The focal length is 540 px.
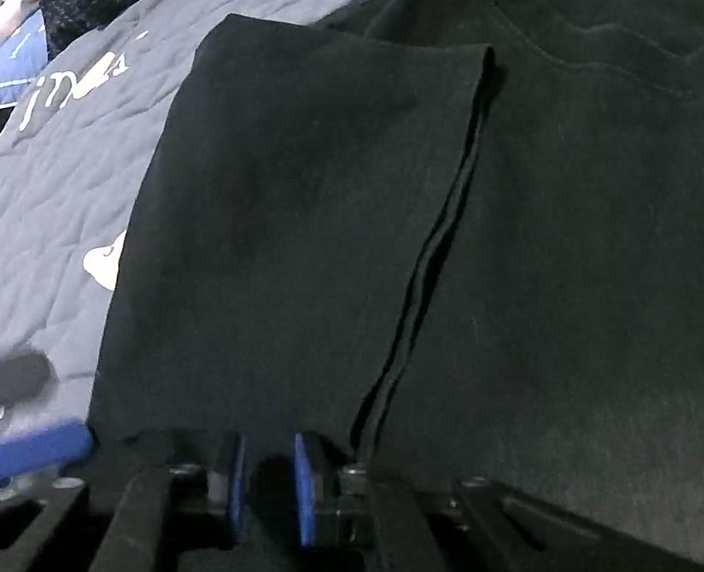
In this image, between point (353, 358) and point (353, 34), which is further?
point (353, 34)

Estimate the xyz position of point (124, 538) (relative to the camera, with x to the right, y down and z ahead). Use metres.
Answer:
(-0.030, 0.035, 0.064)

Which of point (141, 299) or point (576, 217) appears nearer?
point (576, 217)

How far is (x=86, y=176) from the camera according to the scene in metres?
0.357

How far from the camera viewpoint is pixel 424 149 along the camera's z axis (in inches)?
6.82

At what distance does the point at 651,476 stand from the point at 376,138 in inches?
5.40

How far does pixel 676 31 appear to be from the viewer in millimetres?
150

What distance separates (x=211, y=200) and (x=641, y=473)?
17.5cm

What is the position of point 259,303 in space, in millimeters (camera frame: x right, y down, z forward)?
(-31, 6, 183)

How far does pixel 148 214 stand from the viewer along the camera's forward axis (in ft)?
0.728

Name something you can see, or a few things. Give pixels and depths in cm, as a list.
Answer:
- quilt (44,208): 37.5 cm
- black T-shirt (605,230): 13.3 cm

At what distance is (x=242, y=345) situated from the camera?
179 mm

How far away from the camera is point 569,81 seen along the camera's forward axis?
163 millimetres

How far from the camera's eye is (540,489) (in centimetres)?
11.1

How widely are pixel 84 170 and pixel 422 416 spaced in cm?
33.8

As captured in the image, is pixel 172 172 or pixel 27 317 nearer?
pixel 172 172

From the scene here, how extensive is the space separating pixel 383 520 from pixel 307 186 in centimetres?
13.7

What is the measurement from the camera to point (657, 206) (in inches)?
4.98
